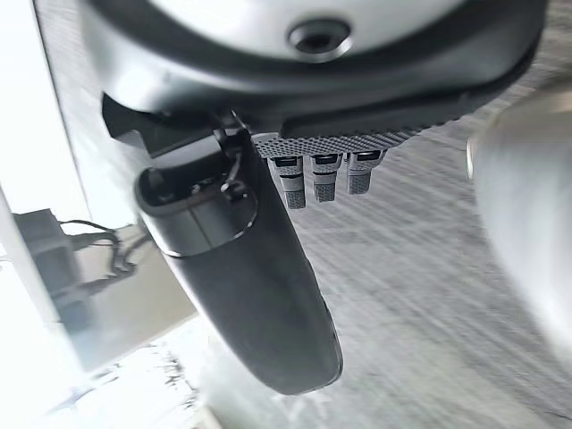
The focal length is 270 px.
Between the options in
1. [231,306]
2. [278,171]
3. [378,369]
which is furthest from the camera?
[378,369]

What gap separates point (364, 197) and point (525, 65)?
0.632 m

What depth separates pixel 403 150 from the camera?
564mm

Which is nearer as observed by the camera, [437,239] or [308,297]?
[308,297]

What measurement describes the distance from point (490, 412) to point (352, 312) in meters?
0.383

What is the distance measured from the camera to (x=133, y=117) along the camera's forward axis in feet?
0.202

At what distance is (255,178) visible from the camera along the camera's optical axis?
0.228 feet

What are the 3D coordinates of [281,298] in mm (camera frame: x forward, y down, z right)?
(81, 23, -1)

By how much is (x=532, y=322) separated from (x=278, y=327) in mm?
662

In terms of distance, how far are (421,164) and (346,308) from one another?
48.7cm

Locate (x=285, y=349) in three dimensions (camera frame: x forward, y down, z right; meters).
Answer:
(0.089, 0.042, 0.000)

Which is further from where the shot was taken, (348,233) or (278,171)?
(348,233)

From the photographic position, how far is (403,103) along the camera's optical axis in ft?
0.185

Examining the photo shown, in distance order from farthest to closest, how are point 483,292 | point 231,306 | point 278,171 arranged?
point 483,292 → point 278,171 → point 231,306

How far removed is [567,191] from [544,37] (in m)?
0.426

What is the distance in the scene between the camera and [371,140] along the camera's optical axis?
8.5 centimetres

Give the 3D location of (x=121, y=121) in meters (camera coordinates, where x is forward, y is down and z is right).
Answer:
(0.062, -0.023, -0.037)

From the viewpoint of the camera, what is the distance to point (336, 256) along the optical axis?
793 millimetres

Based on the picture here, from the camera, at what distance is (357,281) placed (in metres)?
0.770

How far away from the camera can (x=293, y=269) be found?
0.082 metres

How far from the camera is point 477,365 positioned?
618 millimetres

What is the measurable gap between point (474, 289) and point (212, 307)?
65.3 centimetres

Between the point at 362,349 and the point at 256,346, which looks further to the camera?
the point at 362,349
